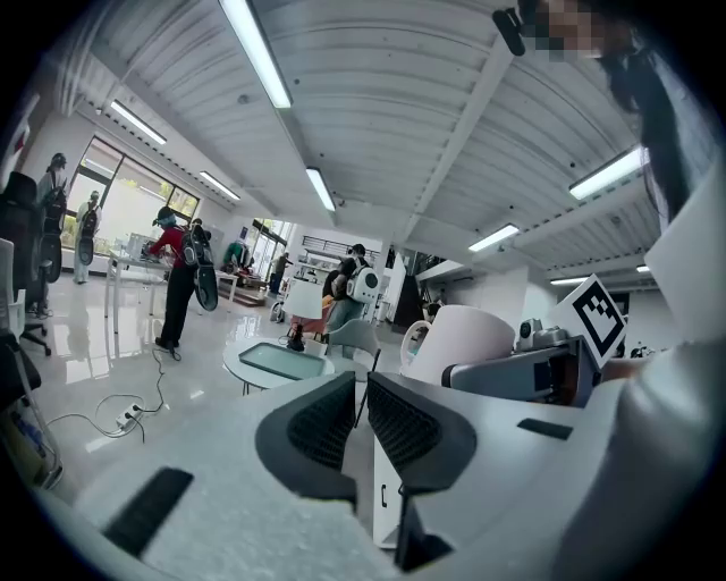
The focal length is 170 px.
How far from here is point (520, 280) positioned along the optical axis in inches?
140.22

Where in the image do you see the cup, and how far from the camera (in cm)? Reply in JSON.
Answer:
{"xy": [463, 337], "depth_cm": 12.0}

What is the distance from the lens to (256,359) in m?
0.605

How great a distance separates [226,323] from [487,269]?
615.8cm

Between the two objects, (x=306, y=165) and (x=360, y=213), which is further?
(x=360, y=213)

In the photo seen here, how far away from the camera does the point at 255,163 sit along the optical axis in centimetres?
239.7

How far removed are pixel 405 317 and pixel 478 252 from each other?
3379 millimetres

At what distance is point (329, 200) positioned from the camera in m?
2.770

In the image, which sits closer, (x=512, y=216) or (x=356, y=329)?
(x=356, y=329)

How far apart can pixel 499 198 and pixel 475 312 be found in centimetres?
297.4

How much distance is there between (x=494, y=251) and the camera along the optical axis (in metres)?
3.381

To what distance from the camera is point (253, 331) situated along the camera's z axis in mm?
2487

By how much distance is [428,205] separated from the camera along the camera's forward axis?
278.4 centimetres

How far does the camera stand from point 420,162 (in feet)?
6.164

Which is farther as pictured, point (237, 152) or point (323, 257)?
point (323, 257)

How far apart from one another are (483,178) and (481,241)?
3.711 ft

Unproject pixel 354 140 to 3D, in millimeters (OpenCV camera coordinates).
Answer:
(-109, -1880, 1744)

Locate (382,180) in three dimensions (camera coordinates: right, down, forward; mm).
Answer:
(313, -1746, 2464)
